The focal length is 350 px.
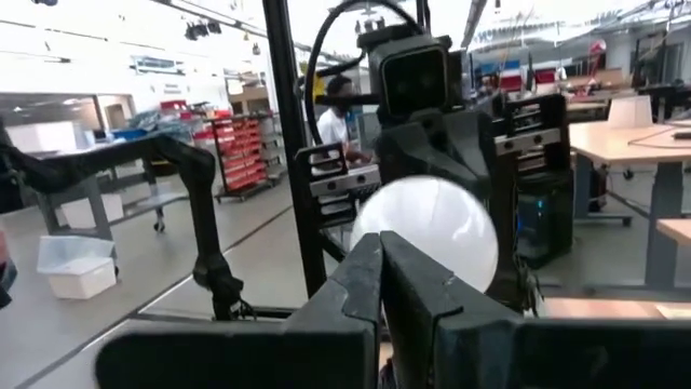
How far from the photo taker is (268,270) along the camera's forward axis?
101.13 inches

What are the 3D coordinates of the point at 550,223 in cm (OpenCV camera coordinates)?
(133.0, 20.9, 223.8)

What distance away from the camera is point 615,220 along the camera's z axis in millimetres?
2693

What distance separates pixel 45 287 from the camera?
2715 millimetres

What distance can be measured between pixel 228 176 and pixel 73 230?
5.965ft

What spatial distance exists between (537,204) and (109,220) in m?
3.192

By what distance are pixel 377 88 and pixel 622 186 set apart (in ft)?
12.807

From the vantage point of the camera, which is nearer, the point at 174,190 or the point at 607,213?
the point at 607,213

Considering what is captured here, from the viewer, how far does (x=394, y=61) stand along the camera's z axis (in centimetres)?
22.2

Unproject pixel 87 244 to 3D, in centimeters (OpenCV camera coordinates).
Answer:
(-193.6, 40.9, 261.2)

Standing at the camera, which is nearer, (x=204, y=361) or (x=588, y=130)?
(x=204, y=361)

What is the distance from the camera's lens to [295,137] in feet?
2.037

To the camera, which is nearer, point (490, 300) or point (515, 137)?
point (490, 300)

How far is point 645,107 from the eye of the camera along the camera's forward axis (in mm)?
2169

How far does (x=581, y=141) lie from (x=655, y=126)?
55.0cm

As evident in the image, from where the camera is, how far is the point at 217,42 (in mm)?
4983

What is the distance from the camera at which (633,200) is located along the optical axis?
9.362 ft
